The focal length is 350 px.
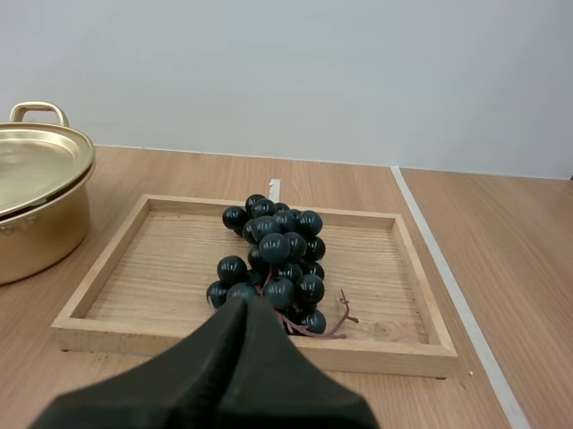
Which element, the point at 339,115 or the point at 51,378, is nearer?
the point at 51,378

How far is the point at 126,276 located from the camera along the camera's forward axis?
0.277m

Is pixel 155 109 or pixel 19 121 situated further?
pixel 155 109

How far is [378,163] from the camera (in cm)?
48.5

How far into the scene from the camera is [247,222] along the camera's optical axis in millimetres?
303

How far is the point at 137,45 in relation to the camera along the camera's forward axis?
1.320ft

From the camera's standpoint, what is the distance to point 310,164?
0.476m

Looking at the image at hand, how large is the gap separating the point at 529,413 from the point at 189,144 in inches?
17.63

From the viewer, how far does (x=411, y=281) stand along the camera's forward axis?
0.289 metres

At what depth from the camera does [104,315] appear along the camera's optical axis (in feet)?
0.804

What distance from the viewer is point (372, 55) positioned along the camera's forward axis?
404mm

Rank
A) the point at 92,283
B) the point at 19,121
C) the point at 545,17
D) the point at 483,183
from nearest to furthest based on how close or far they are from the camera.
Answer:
1. the point at 92,283
2. the point at 19,121
3. the point at 545,17
4. the point at 483,183

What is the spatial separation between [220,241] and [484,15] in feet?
1.231

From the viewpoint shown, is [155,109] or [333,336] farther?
[155,109]

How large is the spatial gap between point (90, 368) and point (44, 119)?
0.384 metres

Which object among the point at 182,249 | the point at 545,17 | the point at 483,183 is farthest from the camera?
the point at 483,183

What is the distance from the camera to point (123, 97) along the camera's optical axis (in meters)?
0.440

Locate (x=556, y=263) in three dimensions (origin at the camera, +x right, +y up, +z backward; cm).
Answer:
(26.7, -4.5, -34.2)

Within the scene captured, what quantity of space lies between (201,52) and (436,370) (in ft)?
1.313

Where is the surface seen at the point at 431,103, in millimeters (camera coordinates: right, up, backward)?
(179, 145, -435)

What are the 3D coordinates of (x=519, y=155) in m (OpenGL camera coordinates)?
(0.318, 0.086, -0.474)

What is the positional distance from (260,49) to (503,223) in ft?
1.131

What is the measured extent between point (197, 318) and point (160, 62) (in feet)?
1.049
